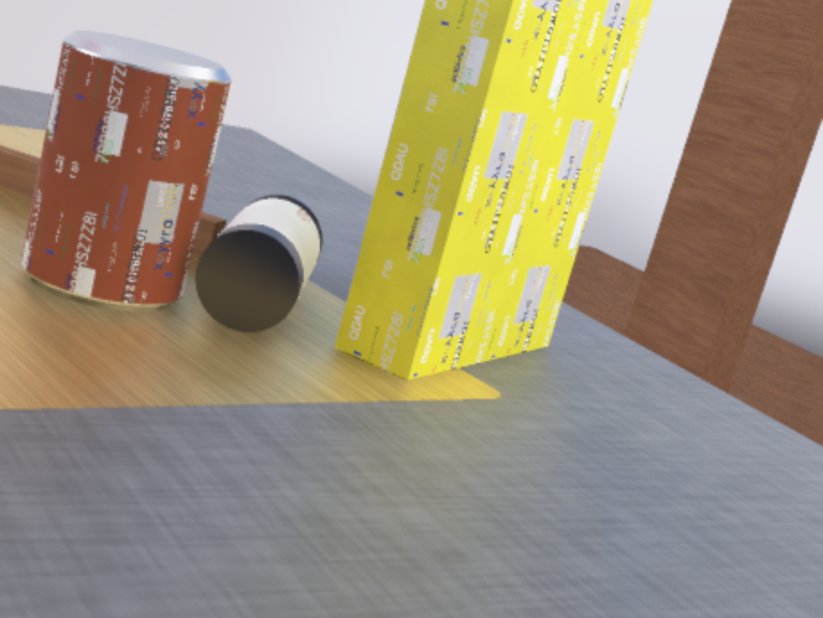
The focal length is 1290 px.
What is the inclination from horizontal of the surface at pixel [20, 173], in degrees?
90

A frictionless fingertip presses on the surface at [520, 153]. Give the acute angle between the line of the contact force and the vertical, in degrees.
90

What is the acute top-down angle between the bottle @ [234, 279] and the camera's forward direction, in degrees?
2

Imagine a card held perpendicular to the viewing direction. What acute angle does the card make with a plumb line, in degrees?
14

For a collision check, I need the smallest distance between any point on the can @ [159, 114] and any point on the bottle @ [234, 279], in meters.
0.006

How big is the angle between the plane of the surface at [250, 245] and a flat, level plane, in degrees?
90

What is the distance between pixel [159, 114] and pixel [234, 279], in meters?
0.081

